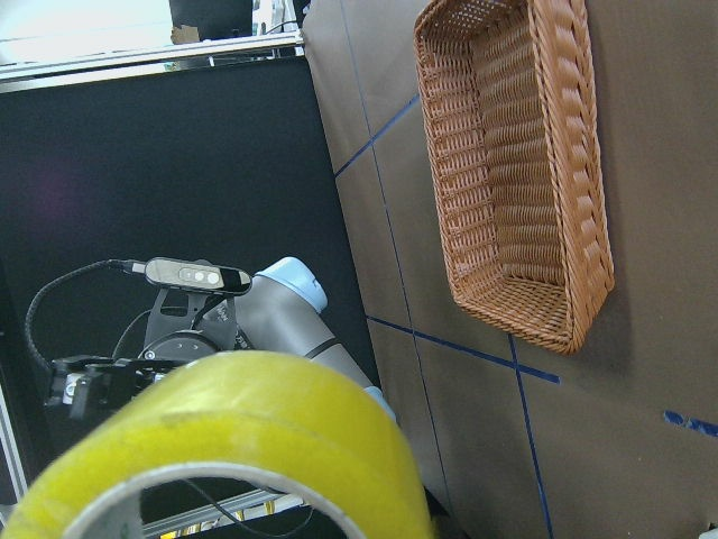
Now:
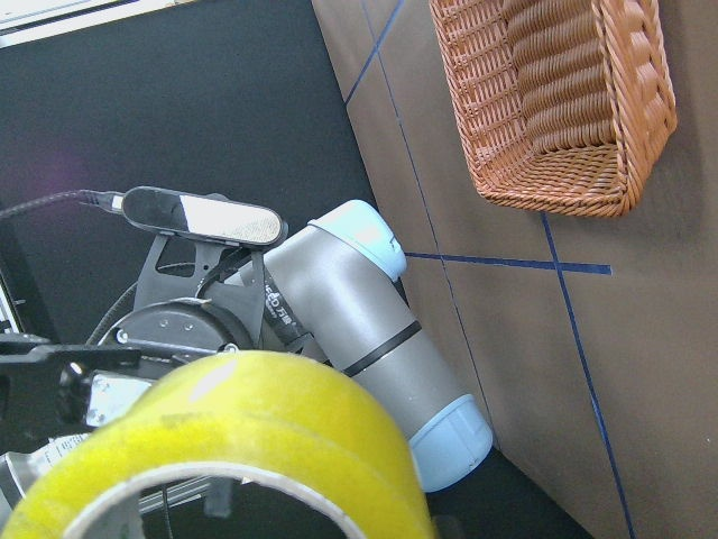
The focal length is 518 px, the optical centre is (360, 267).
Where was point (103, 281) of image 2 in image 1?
[84, 320]
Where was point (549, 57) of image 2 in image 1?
[520, 206]
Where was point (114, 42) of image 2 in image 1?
[125, 97]
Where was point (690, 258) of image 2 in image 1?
[619, 387]
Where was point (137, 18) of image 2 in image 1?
[149, 78]
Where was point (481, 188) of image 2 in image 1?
[457, 297]
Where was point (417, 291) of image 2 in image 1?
[387, 356]
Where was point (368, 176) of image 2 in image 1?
[350, 245]
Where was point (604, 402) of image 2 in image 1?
[547, 489]
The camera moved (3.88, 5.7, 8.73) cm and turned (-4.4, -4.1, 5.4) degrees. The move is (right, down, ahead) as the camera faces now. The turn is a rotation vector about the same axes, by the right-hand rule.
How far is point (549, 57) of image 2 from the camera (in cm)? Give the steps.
Same point in image 1: (520, 206)
Lens distortion: small
Corrected for the turn = (520, 206) rotated by (4.4, 4.1, -5.4) degrees = (555, 146)
Shift in y = 146 − 57 = 89 px
Pixels from centre = 146 − 267 = -121 px
Depth = (focal length × move down − pixels from centre × move ahead) / shift = (518 × 5.7 − (-121) × 8.73) / 89 = (2952.6 − (-1056.33)) / 89 = 4008.93 / 89 = 45.0 cm
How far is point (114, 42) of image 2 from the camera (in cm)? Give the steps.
Same point in image 1: (125, 97)
Lens distortion: small
Corrected for the turn = (125, 97) rotated by (4.4, 4.1, -5.4) degrees = (146, 79)
Shift in y = 79 − 42 = 37 px
Pixels from centre = 79 − 267 = -188 px
Depth = (focal length × move down − pixels from centre × move ahead) / shift = (518 × 5.7 − (-188) × 8.73) / 37 = (2952.6 − (-1641.24)) / 37 = 4593.84 / 37 = 124.2 cm
